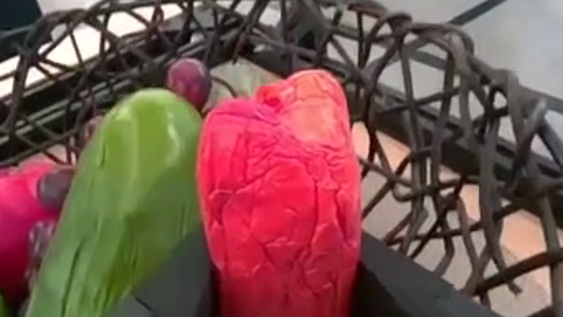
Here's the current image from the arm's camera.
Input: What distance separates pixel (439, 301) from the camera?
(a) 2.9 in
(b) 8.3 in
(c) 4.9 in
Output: (a)
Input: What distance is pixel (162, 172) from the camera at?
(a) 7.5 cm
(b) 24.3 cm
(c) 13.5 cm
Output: (c)
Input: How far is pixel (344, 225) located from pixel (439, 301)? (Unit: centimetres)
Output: 1.7 cm
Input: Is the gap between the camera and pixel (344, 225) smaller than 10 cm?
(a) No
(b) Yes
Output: (b)
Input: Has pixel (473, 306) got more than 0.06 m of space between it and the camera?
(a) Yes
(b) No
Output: (a)
